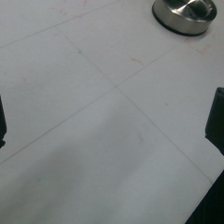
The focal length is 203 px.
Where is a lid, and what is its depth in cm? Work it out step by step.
Position in the image: (184, 14)
Endpoints: (155, 18), (214, 18)
Apparent size = 214 - 155 = 59 px
Actual size ≈ 6.6 cm
Depth = focal length × actual size / apparent size = 203 × 6.6 / 59 = 22.7 cm
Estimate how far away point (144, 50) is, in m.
0.212
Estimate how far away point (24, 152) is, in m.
0.140
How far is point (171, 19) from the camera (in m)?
0.228
